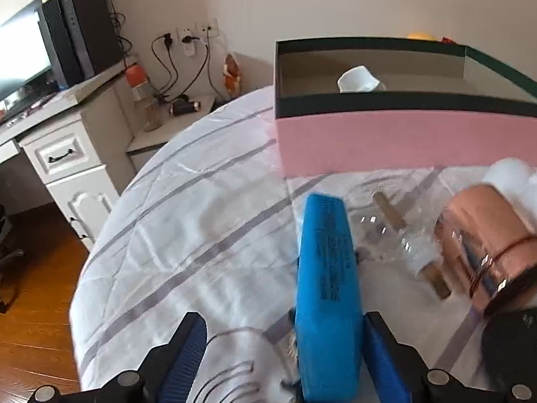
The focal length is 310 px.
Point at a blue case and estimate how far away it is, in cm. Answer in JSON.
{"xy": [329, 318], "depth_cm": 9.6}
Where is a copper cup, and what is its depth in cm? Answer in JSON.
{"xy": [495, 257], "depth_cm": 10.2}
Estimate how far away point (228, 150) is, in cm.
24.8
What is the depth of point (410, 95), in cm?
17.1
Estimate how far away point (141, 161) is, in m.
1.012
